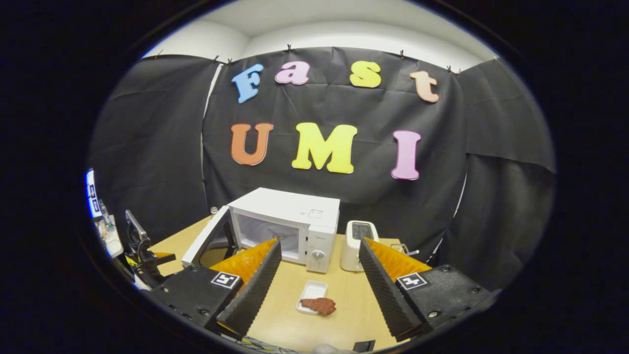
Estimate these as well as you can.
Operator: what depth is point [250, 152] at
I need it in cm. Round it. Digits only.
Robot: 95
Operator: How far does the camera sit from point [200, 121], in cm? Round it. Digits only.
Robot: 89
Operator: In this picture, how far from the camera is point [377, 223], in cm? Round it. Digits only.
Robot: 86
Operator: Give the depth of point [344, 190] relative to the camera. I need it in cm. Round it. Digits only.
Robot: 88
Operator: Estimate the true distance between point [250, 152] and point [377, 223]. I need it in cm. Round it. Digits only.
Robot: 95
